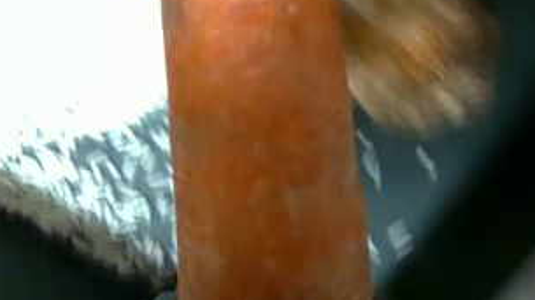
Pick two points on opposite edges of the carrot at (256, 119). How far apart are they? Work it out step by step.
Actual size ≈ 2.6 cm
Opposite edges: (172, 124), (350, 115)
Size in the image = √((350 - 172)² + (124 - 115)²) = 178 px
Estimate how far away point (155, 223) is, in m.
0.172
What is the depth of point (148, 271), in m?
0.175
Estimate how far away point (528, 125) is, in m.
0.162
